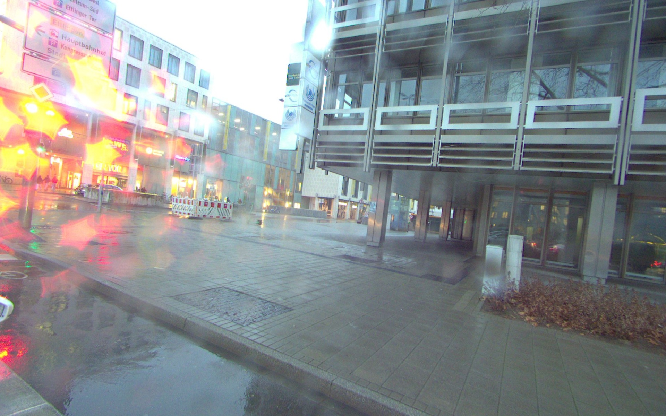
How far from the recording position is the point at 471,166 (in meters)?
11.2

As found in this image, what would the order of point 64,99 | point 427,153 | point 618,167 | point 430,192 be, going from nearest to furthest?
point 618,167 < point 427,153 < point 430,192 < point 64,99

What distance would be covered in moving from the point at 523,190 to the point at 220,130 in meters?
54.7

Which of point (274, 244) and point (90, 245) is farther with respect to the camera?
point (274, 244)

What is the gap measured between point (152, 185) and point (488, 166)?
166 ft

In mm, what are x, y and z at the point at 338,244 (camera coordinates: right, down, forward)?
(139, 1051, 13669)

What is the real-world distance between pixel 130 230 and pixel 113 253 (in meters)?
4.38

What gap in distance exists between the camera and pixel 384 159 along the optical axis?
44.7 feet

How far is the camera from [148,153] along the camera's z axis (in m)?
46.2

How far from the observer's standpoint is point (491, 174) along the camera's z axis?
11.9 metres

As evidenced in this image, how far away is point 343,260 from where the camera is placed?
387 inches

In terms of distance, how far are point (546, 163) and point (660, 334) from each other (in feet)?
22.0

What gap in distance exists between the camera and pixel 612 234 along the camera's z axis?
10495 millimetres

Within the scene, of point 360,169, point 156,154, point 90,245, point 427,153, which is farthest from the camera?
point 156,154

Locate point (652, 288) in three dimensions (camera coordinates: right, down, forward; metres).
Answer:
(9.96, 2.16, 10.73)

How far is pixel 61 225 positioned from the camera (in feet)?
34.4

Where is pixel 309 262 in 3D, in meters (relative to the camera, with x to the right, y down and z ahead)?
(-0.64, 1.11, 8.77)

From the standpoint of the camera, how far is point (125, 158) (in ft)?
154

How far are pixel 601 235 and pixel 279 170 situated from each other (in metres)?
66.1

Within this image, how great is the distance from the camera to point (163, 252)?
313 inches

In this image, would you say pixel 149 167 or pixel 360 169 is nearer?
pixel 360 169

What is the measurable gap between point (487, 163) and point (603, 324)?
748cm

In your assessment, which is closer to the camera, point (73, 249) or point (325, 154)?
point (73, 249)
